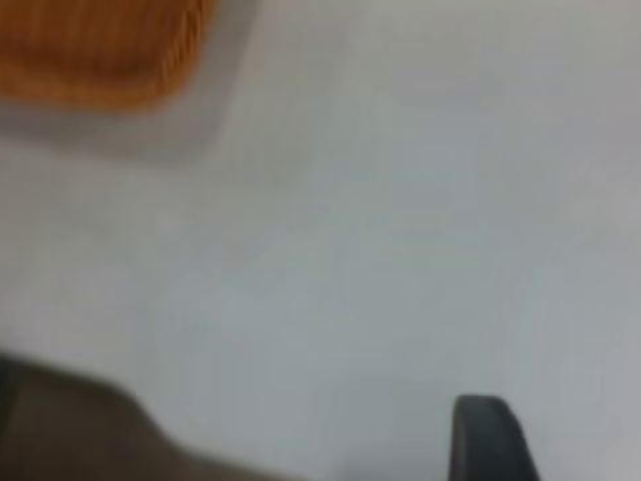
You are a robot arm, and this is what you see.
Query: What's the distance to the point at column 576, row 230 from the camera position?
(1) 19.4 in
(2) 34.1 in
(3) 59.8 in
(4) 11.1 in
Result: (1)
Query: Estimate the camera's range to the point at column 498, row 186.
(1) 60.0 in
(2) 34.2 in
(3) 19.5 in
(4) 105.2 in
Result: (3)
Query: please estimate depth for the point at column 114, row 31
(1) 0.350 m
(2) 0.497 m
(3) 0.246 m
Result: (2)
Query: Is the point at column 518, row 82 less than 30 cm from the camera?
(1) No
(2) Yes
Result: (1)
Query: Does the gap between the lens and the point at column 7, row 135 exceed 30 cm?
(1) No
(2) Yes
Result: (2)
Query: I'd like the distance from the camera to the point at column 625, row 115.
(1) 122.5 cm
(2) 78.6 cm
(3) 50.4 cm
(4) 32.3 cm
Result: (3)
